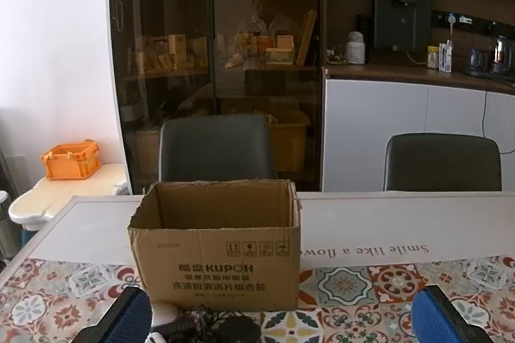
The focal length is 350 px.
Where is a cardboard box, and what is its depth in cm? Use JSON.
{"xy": [218, 245], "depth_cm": 44.3}
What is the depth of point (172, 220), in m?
0.590
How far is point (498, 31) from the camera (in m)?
1.409
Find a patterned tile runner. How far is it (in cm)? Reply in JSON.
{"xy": [350, 327], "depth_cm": 47.6}
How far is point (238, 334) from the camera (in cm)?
43.8
